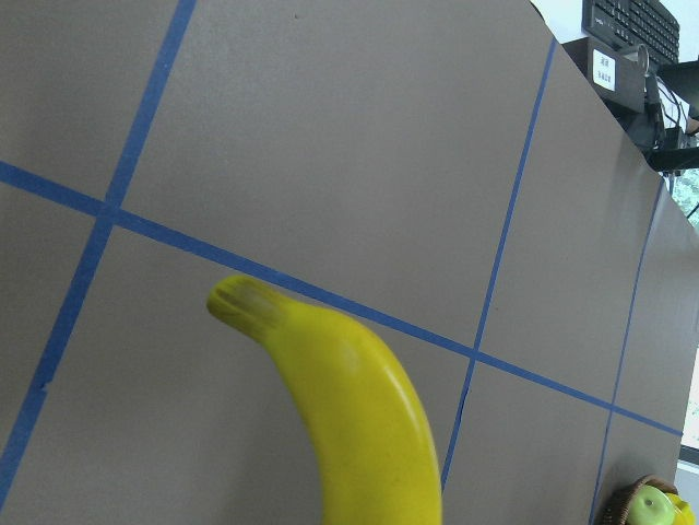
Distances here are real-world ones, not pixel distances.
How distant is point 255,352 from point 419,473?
0.744ft

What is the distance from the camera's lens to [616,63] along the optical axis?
830 mm

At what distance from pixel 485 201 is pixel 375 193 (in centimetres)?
16.3

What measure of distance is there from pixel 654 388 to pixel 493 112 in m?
0.677

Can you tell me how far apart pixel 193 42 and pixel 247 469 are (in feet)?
0.974

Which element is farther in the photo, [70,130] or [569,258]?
[569,258]

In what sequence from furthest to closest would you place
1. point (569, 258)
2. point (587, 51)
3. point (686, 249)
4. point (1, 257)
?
point (686, 249) → point (587, 51) → point (569, 258) → point (1, 257)

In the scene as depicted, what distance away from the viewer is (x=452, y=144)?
1.644ft

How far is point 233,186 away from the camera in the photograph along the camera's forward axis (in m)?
0.350

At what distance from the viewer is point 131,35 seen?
0.984 feet

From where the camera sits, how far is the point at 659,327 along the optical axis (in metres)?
0.918

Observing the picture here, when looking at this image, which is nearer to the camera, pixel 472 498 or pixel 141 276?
pixel 141 276

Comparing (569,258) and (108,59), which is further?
(569,258)

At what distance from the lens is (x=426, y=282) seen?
48.9 cm

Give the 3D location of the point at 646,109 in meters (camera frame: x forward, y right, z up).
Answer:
(0.950, 0.557, 0.291)

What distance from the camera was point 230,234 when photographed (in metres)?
0.351

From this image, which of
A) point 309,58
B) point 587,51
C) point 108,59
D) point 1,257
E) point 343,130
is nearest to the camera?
point 1,257

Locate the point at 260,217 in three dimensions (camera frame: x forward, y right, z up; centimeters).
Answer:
(36.5, -6.4, 3.4)

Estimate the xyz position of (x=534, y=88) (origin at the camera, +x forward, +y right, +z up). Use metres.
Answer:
(0.591, 0.216, 0.206)

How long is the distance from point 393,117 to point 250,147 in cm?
14.8

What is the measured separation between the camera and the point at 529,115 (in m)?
0.587

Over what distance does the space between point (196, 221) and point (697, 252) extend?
3.537 feet

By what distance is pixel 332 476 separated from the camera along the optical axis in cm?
16.3
